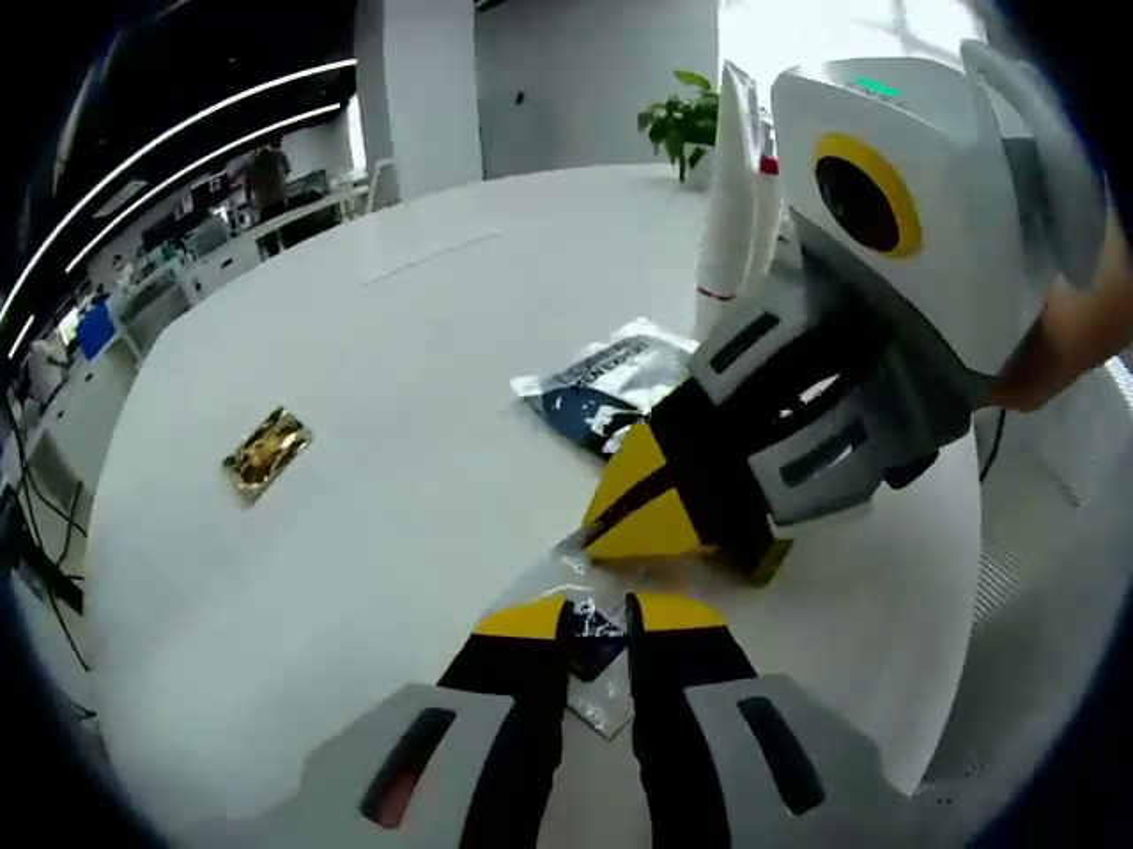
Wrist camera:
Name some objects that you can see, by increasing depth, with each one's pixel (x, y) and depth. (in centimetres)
1. gold foil packet: [280, 437], 18.5 cm
2. white tube: [726, 241], 19.8 cm
3. green potted plant: [685, 128], 68.0 cm

